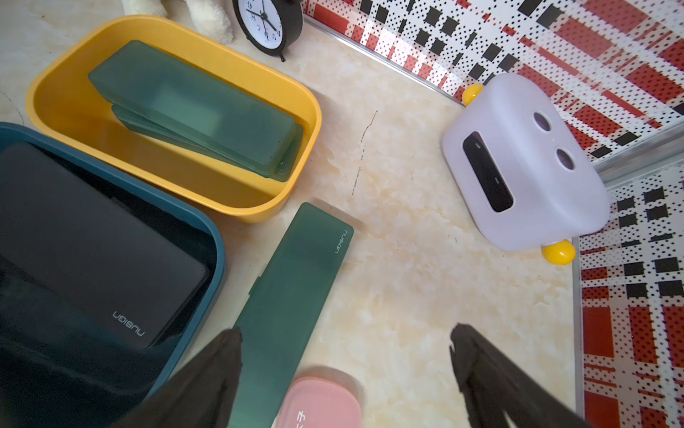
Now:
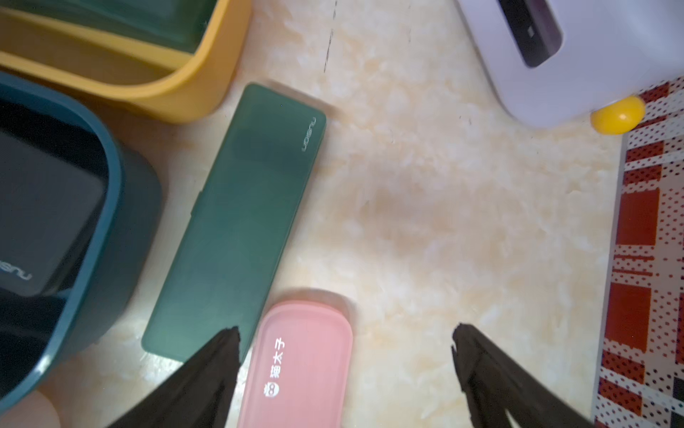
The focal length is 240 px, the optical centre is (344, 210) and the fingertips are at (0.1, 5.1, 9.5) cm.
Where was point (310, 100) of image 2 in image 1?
[340, 213]
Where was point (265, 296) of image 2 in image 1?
[294, 369]
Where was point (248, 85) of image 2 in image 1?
[303, 203]
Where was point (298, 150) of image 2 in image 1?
[332, 252]
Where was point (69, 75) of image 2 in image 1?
[206, 198]
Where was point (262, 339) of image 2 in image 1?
[287, 409]
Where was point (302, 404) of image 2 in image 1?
out of view
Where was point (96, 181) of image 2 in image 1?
[200, 265]
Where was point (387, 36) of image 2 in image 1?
[396, 174]
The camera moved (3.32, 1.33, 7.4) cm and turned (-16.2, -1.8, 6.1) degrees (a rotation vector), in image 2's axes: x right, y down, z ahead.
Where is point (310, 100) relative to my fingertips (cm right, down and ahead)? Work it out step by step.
Match in image 1: (340, 213)
Lens distortion: small, but non-square pixels can throw off triangulation
Depth ≈ 22.4 cm
Right of the camera ≈ -3.2 cm
Down from the camera ≈ -9.6 cm
Offset = (right, down, depth) - fingertips = (-3.2, -9.6, 22.4) - (0.1, 5.1, 9.5) = (-3.3, -14.7, 12.9) cm
Between the fingers? no
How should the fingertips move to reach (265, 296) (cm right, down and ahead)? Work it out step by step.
Match in image 1: (294, 369)
Lens distortion: small
Corrected for the turn = (294, 369) rotated by (16.2, 1.8, -6.1) degrees = (319, 288)
Disparity in x = 319 - 265 = 54 px
Pixels from centre = 319 - 344 = -25 px
Depth = (focal length × move right - pixels from centre × move ahead) / disparity = (240 × 3.32 - (-25) × 7.4) / 54 = (796.8 - (-185)) / 54 = 981.8 / 54 = 18.2 cm
Right of the camera ≈ -6.0 cm
Down from the camera ≈ 6.1 cm
Offset = (right, down, depth) - fingertips = (-6.0, 6.1, 18.2) - (0.1, 5.1, 9.5) = (-6.1, 1.0, 8.7) cm
Between the fingers? no
